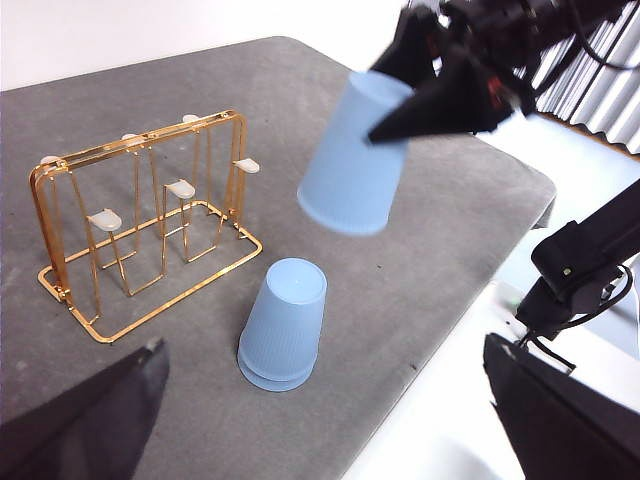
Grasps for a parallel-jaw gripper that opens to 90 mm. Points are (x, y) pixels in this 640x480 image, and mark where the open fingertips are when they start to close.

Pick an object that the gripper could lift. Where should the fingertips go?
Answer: [[147, 148], [168, 166]]

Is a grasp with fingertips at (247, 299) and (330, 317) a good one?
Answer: Yes

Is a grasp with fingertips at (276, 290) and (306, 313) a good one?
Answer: No

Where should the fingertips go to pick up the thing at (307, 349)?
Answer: [[246, 297], [331, 318]]

